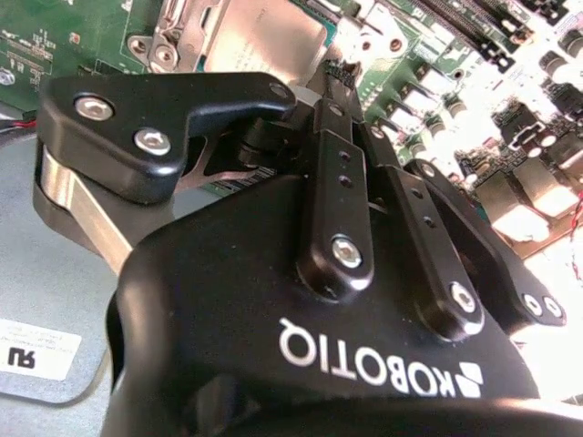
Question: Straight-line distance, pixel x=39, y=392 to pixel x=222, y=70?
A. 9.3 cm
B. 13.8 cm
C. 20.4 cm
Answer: B.

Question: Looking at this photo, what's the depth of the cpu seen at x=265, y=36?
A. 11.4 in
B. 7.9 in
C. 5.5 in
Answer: C.

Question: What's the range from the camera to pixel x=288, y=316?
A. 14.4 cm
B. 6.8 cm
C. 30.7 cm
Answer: B.

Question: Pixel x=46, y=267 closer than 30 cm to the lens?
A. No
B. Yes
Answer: B.

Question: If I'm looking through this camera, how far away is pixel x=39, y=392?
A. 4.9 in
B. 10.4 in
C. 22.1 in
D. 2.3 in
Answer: A.

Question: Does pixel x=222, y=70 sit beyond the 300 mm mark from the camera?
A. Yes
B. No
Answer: B.

